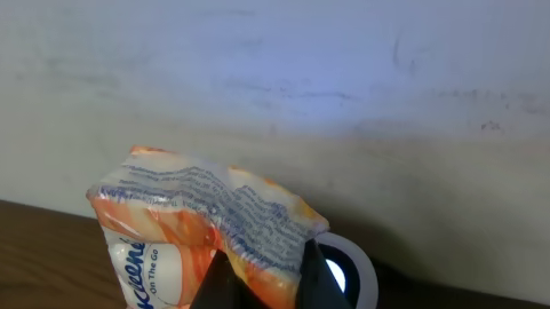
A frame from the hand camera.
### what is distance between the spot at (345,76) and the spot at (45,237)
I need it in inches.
11.4 inches

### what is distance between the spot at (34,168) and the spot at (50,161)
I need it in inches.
1.0 inches

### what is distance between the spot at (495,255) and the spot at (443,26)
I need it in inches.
5.7 inches

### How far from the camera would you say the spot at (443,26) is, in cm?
14.3 centimetres

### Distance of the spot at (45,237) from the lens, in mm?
312 millimetres

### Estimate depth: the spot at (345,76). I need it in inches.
6.7 inches

